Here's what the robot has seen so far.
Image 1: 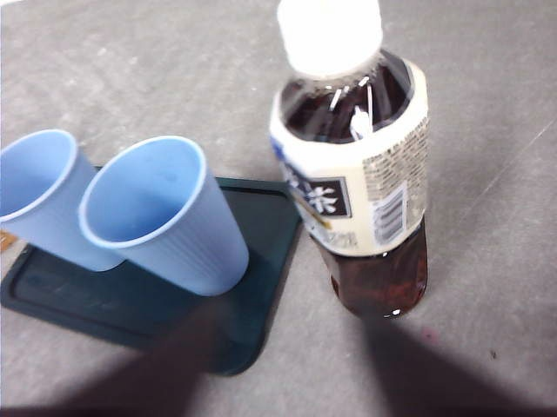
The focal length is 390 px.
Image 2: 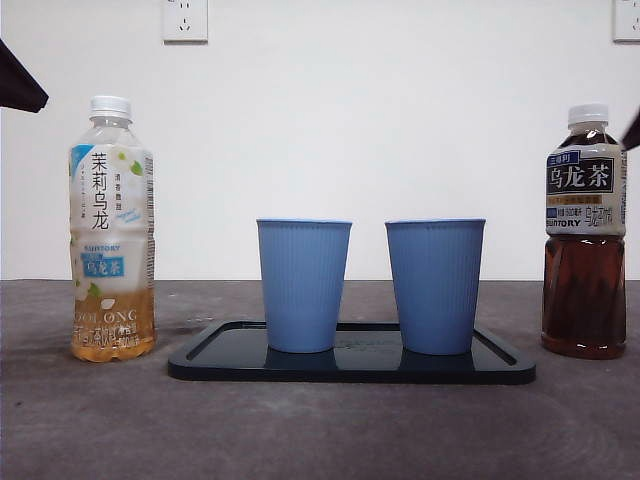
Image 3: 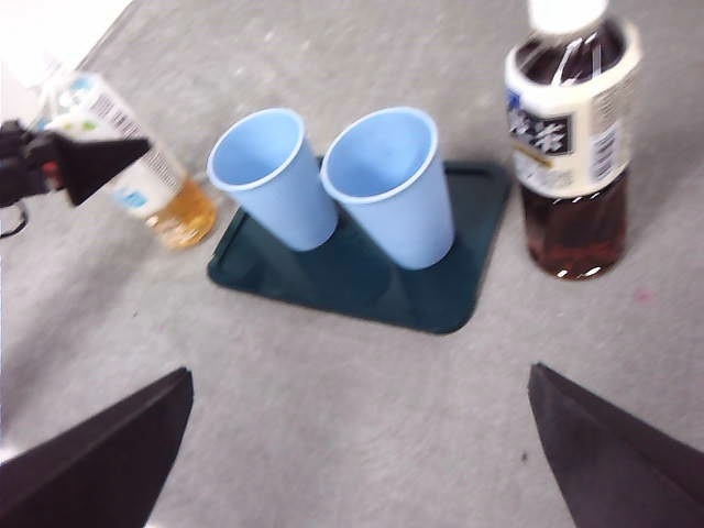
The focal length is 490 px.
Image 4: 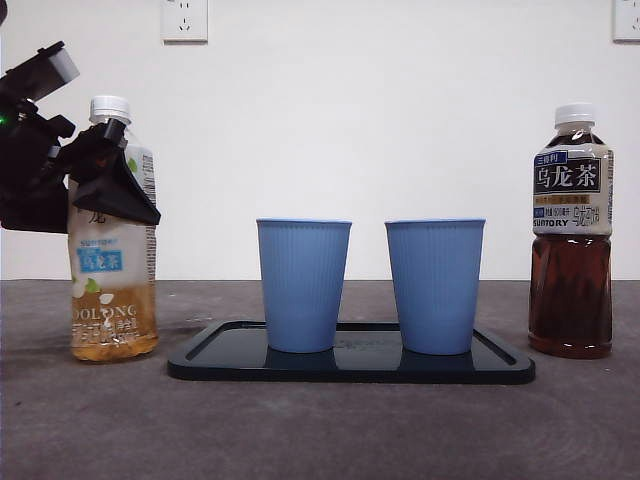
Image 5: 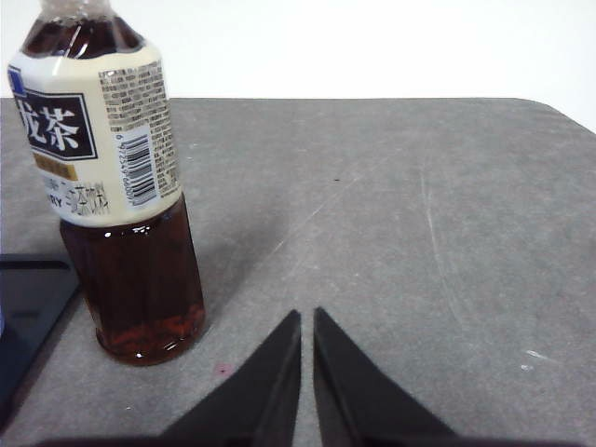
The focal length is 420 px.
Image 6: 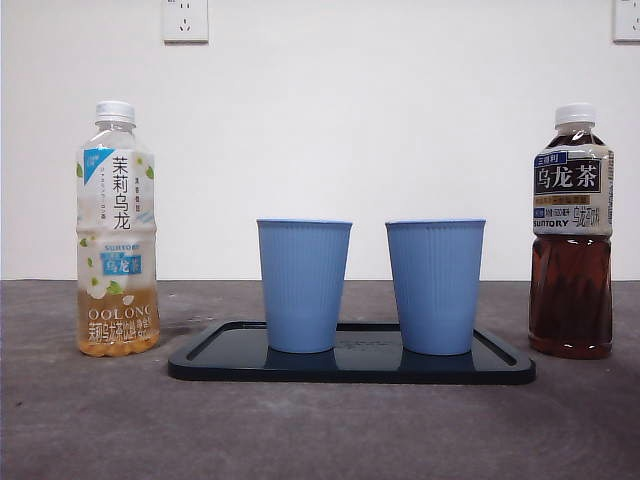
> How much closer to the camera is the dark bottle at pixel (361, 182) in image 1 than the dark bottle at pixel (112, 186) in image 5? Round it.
4 cm
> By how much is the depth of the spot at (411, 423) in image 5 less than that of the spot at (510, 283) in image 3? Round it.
31 cm
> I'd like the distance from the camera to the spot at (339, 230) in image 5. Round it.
37 cm
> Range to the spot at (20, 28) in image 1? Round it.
72 cm
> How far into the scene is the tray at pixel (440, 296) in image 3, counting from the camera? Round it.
38 cm
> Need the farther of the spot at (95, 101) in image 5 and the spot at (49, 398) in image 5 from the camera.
the spot at (49, 398) in image 5
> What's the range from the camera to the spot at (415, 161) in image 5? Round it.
49 cm
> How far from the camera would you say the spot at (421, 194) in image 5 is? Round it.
43 cm
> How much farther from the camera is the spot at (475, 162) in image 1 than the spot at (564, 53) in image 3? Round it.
9 cm
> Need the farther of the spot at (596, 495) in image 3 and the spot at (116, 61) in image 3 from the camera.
the spot at (116, 61) in image 3
